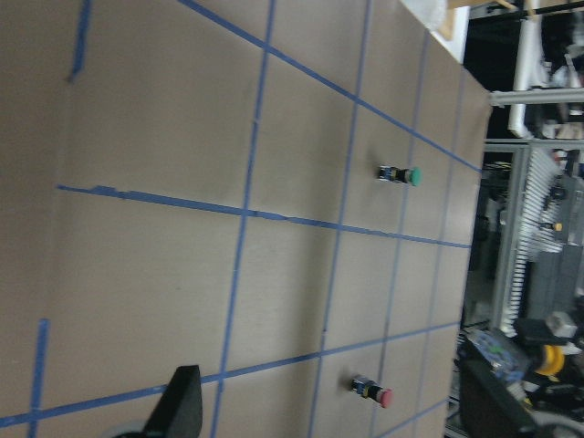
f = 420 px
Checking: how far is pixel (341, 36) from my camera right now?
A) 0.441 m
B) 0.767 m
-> B)
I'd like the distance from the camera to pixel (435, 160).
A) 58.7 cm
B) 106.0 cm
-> B)
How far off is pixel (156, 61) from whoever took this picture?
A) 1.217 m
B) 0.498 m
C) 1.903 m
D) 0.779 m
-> B)
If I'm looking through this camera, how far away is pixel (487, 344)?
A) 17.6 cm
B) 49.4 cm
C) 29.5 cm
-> B)
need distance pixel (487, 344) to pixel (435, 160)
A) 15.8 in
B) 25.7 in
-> B)
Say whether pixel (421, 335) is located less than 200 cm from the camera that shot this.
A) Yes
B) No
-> A)
